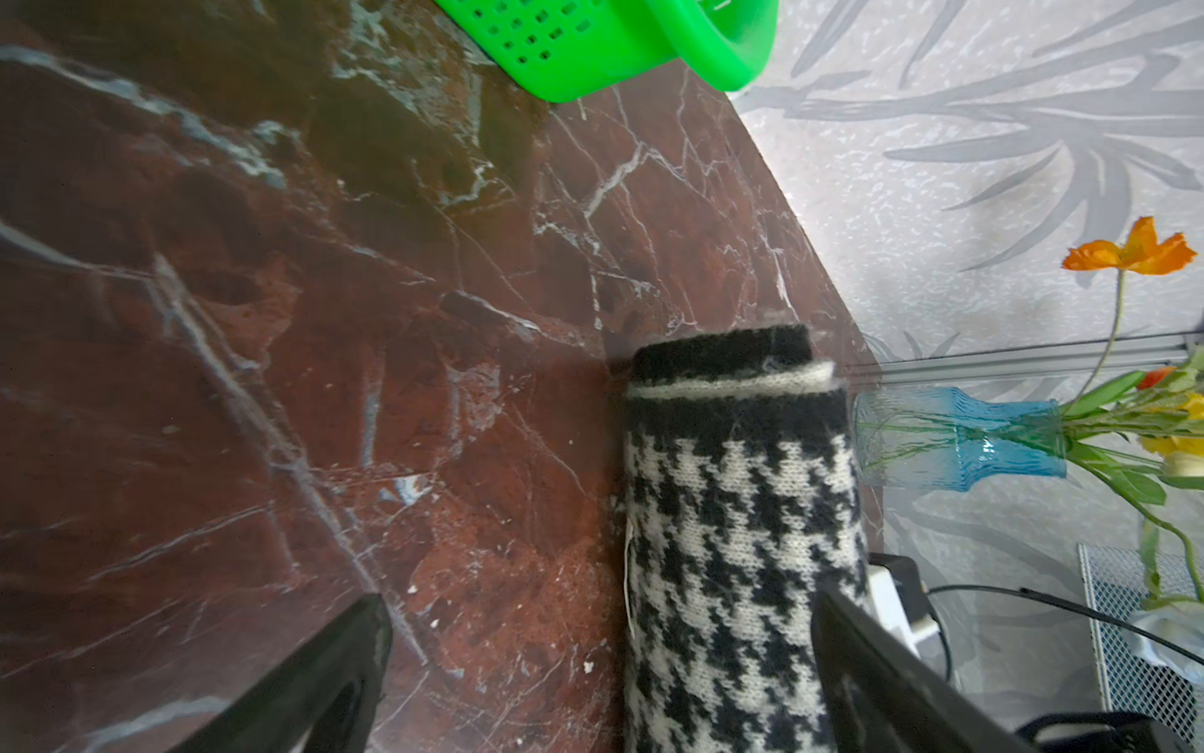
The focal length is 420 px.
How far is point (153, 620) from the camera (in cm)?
10.3
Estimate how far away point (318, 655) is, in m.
0.075
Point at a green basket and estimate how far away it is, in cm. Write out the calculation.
Location: (566, 48)
Edge pixels: (485, 51), (770, 51)
Size in pixels = 770 − 485 = 285 px
Actual size ≈ 11.7 cm
Distance from the camera = focal length × actual size ÷ size in pixels = 420 × 11.7 ÷ 285 = 17.2 cm
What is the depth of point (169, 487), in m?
0.107
